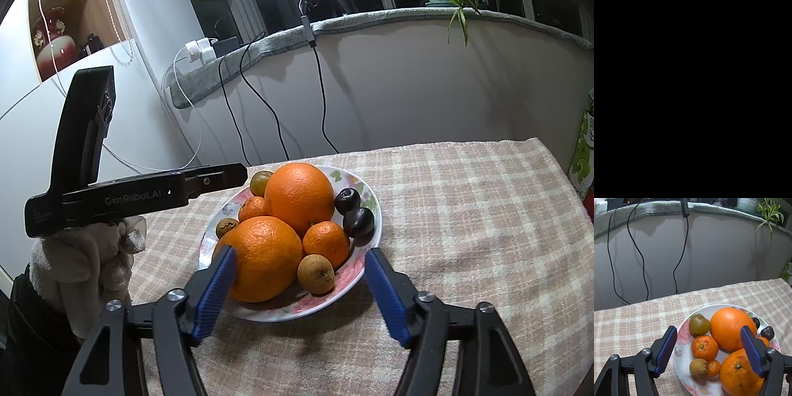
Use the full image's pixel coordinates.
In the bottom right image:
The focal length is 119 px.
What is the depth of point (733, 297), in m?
0.295
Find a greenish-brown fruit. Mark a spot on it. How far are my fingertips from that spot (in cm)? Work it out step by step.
Where the fingertips would meet: pixel (708, 327), depth ≈ 13.1 cm
Greenish-brown fruit: pixel (699, 325), depth ≈ 16.5 cm
Ahead = object depth − fingertip depth = 16.5 − 13.1 = 3.4 cm
Right of the fingertips ≈ -1.4 cm
Down from the fingertips ≈ 0.5 cm
Total distance = √(ahead² + right² + down²) = √(3.4² + (-1.4)² + 0.5²) = 3.7 cm
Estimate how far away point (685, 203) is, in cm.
24.8
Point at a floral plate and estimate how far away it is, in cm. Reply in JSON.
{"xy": [682, 364], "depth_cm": 14.0}
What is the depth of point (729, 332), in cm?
15.6
